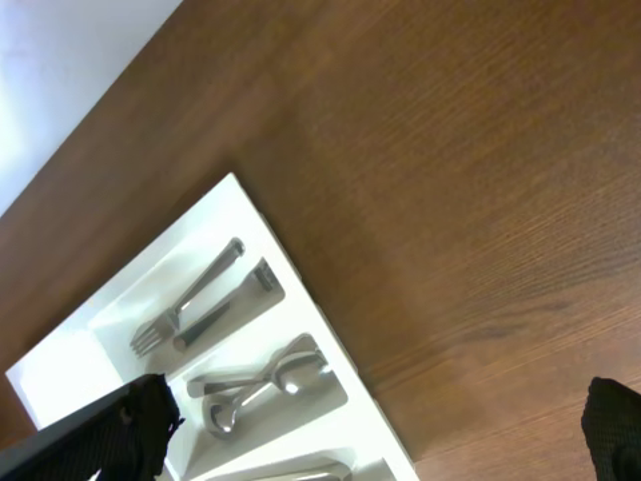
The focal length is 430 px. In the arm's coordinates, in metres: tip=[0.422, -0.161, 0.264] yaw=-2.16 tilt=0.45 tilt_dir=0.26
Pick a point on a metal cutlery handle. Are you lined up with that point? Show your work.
Metal cutlery handle: at (233, 251)
Spot straight below the gripper: (493, 241)
Error right in the image: about -0.248 m
Error up in the image: about -0.023 m
Image right, in the arm's axes = (cos(yaw), sin(yaw)) = (cos(-2.16), sin(-2.16)) = (-0.556, -0.831)
Image up, in the arm's axes = (-sin(yaw), cos(yaw)) = (0.831, -0.556)
Move = error right * image right + error up * image up = -0.248 * (-0.556, -0.831) + (-0.023) * (0.831, -0.556) = (0.119, 0.219) m
New position = tip + move = (0.422, -0.161) + (0.119, 0.219) = (0.541, 0.058) m
Distance to move = sqrt(0.119^2 + 0.219^2) = 0.249 m
Lined up (within 0.02 m)? 0.249 >= 0.02, so no
